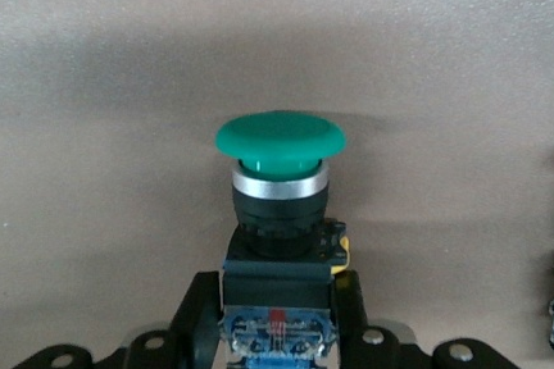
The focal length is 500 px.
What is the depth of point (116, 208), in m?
0.174
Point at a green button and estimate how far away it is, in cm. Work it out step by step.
Pixel: (281, 146)
Opposite edges: (217, 146), (344, 146)
Size in pixels = 344 − 217 = 127 px
Real size ≈ 3.6 cm
Depth = focal length × real size ÷ size in pixels = 500 × 3.6 ÷ 127 = 14.2 cm
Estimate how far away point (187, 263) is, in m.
0.176
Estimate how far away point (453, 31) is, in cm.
15.5
